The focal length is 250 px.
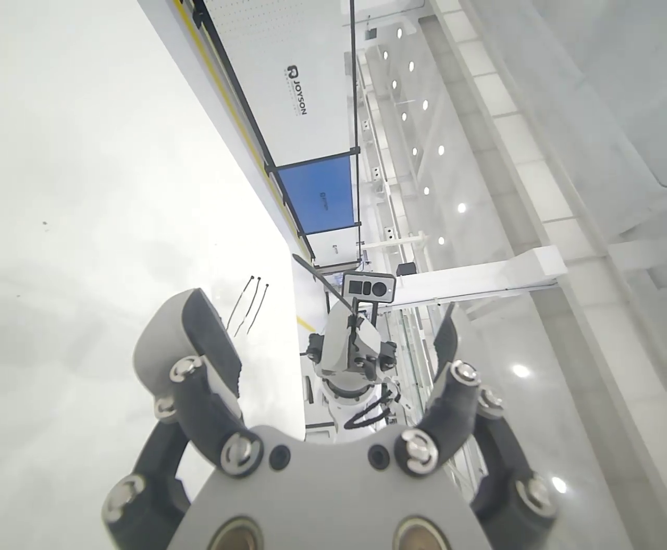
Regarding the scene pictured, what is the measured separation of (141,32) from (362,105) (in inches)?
284.52

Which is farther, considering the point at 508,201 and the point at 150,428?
the point at 508,201

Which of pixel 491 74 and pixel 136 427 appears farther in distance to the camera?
pixel 491 74

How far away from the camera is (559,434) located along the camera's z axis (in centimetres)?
284.7

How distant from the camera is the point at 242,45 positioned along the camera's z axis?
1507 millimetres

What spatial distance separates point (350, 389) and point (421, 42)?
274.43 inches

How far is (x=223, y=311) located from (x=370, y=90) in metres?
7.75

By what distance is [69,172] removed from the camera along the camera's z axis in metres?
0.17

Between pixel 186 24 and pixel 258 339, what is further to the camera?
pixel 186 24

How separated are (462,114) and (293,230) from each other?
4.06 metres

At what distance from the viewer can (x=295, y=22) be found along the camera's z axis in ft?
4.68

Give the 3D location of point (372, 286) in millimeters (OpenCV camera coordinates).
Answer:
(53, -4, 289)

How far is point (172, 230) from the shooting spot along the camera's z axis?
26.4 centimetres

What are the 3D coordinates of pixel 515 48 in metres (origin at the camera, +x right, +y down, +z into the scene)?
(2.575, -3.391, 3.150)

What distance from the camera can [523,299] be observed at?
11.303ft

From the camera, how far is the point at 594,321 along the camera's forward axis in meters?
2.54

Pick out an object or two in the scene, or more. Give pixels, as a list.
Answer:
- zip tie (320, 275)

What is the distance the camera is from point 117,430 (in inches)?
6.74
